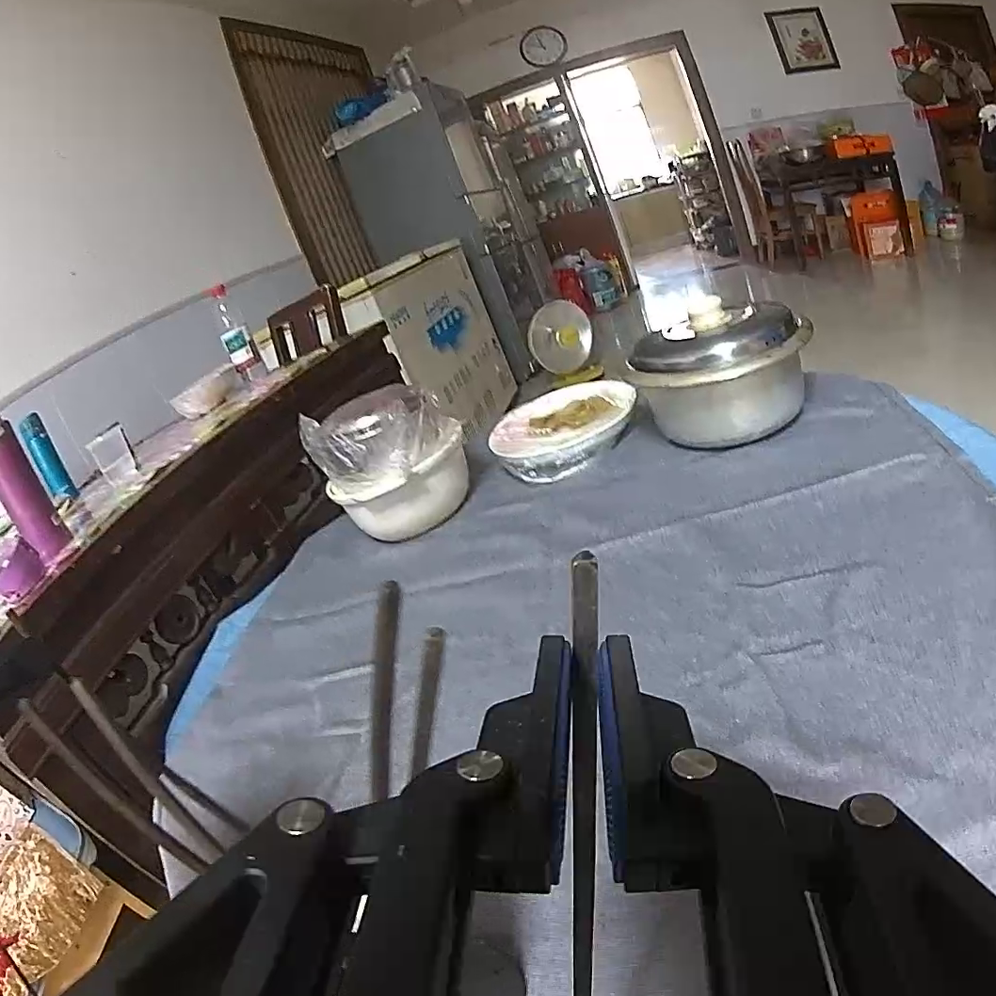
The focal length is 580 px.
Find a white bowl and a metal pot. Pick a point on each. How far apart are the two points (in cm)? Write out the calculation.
White bowl: at (407, 505), depth ~ 63.0 cm
Metal pot: at (720, 377), depth ~ 53.6 cm
Difference in the image plane ~ 35.0 cm
Depth difference = 63.0 - 53.6 = 9.4 cm
Straight-line distance = sqrt(difference in the image plane**2 + depth difference**2) = sqrt(35.0**2 + 9.4**2) = 36.2 cm
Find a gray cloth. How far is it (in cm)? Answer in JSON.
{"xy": [851, 619], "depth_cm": 34.8}
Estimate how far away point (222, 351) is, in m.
1.814
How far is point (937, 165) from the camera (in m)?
3.467
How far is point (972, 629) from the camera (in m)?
0.299
